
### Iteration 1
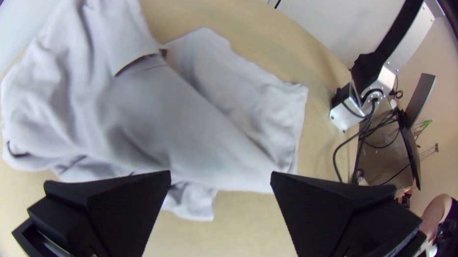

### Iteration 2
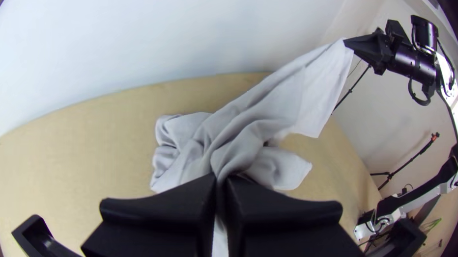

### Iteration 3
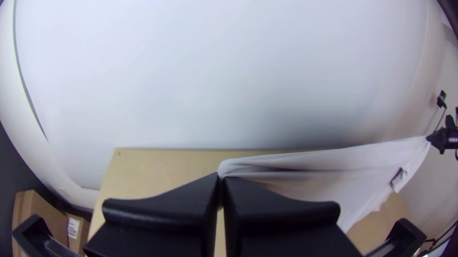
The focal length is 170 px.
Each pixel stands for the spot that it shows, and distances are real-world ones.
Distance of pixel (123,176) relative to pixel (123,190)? 4.3 cm
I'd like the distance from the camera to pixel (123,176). 40.5 cm
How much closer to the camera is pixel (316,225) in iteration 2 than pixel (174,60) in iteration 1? 18.8 cm
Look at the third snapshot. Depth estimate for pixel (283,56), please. 38.6 cm
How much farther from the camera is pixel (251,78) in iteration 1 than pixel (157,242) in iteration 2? 22.6 cm
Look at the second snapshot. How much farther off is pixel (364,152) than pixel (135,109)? 95.8 cm
